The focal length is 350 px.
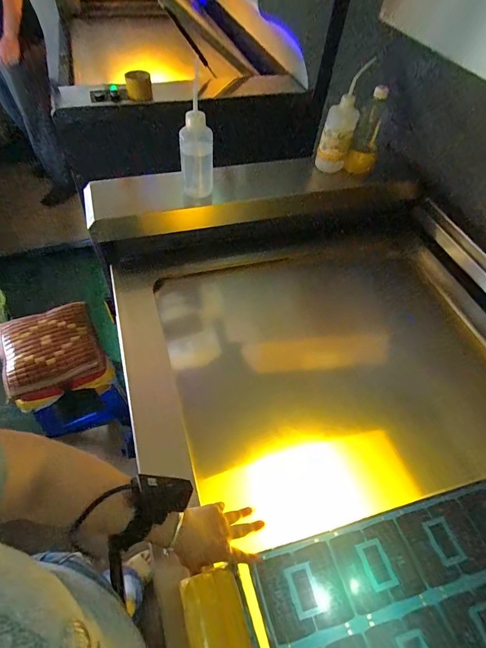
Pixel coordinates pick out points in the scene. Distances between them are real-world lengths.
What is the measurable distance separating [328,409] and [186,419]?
0.42 m

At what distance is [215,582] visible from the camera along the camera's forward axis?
46.6 cm

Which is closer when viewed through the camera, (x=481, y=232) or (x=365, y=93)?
(x=365, y=93)

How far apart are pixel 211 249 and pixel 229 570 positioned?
726 millimetres

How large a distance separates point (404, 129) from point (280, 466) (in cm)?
89.9

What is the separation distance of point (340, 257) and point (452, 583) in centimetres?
78.9

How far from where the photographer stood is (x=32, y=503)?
343 millimetres

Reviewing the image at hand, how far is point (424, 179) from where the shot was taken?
3.294ft

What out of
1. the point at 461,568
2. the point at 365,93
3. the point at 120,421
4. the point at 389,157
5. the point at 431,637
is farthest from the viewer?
the point at 120,421

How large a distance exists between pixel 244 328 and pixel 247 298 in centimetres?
10.7

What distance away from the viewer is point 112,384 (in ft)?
4.35

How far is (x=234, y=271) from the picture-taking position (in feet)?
3.25

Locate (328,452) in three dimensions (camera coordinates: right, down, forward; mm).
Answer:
(201, 310, 838)

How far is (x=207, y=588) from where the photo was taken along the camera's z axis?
447 millimetres

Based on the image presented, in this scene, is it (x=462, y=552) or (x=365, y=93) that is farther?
(x=365, y=93)

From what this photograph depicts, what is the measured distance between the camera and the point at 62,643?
0.18 metres

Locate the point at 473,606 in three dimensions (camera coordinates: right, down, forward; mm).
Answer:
(348, 431, 531)

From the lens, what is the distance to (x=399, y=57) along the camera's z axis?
2.803 feet

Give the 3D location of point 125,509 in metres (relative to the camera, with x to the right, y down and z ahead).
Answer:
(-0.133, 0.209, 0.377)

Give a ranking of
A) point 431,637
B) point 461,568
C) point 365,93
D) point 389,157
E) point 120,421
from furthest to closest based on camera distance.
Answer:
point 120,421
point 389,157
point 365,93
point 461,568
point 431,637

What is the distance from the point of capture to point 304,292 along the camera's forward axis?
1.09 meters

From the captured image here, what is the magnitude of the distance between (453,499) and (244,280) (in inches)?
27.24

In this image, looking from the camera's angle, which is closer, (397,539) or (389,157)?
(397,539)
